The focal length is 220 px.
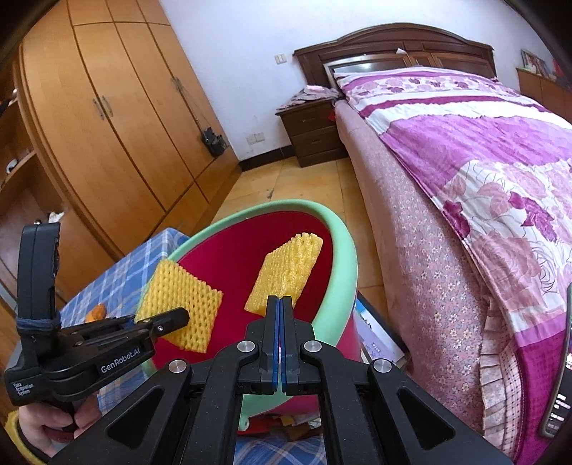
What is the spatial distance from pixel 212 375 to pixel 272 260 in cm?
11.8

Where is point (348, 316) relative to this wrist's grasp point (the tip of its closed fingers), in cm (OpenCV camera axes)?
(4.1, 0.8, 0.1)

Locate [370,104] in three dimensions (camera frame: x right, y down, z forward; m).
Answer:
(0.464, -0.727, 0.912)

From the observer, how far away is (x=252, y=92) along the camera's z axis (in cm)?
163.7

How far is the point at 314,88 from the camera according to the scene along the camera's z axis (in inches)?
55.15

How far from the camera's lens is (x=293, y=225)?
0.863ft

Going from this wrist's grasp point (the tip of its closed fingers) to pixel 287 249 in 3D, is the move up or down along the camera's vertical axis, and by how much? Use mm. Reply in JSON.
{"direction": "up", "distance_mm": 34}

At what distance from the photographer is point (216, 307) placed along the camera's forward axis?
229 mm

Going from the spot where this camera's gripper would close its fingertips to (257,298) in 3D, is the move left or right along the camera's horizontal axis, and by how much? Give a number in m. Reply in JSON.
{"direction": "left", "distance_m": 0.019}

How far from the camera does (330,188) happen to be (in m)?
1.389

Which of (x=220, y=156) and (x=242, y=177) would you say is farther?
(x=242, y=177)

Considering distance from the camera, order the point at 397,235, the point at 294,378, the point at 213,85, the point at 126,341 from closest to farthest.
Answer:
the point at 294,378
the point at 126,341
the point at 397,235
the point at 213,85

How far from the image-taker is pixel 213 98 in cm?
168.7

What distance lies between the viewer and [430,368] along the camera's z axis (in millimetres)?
197

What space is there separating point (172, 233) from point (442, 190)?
1.783 feet

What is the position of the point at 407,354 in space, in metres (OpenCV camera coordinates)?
(0.229, 0.198, 0.319)

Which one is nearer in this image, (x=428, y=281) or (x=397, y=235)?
(x=428, y=281)

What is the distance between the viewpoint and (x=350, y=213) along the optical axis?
1140 millimetres

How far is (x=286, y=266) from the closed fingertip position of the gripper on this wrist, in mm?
27

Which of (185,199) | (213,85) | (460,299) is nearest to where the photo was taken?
(460,299)

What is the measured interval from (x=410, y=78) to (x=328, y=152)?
93.5cm

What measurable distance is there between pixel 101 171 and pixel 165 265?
1.001m

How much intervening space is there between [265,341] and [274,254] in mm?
102

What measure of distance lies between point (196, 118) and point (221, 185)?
63.8cm

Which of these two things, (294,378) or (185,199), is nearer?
(294,378)

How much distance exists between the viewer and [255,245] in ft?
1.018

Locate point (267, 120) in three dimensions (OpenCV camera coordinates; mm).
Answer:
(-129, -1156, 1826)
